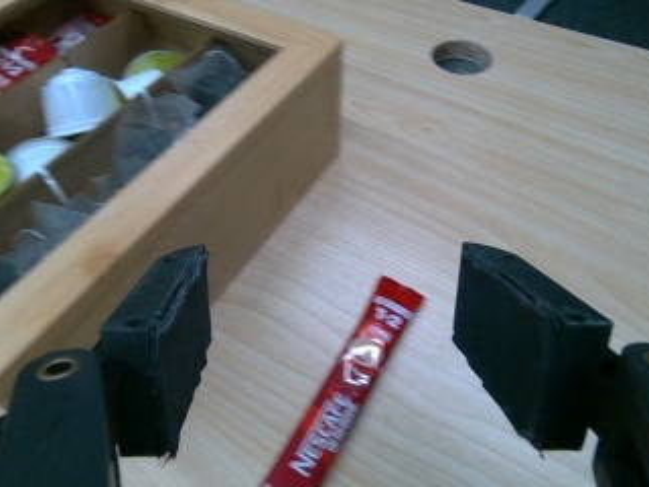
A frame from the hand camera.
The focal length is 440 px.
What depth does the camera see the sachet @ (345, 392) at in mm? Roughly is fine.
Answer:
Roughly 209 mm.
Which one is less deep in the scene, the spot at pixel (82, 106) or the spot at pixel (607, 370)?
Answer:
The spot at pixel (607, 370).
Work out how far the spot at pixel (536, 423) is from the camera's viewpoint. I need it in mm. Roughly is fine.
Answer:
Roughly 75 mm.
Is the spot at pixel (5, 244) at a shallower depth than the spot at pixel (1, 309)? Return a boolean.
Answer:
False
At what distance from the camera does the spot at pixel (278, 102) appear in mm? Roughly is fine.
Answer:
Roughly 213 mm.
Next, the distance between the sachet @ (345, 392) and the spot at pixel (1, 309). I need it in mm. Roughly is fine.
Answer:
Roughly 146 mm.
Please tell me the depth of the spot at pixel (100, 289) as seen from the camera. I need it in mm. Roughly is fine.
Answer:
Roughly 159 mm.
